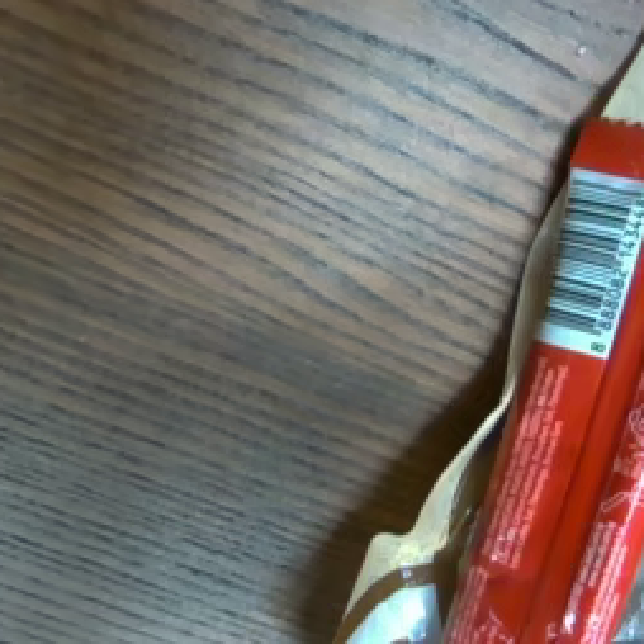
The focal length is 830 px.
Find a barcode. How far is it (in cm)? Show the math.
Location: (609, 201)
Opposite edges: (579, 351), (615, 179)
Apparent size = √((615 - 579)² + (351 - 179)²) = 176 px
True size ≈ 3.2 cm
Depth = focal length · true size / apparent size = 830 · 3.2 / 176 = 15.1 cm
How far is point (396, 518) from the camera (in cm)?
17.6
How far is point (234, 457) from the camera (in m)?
0.17
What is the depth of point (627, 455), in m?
0.14
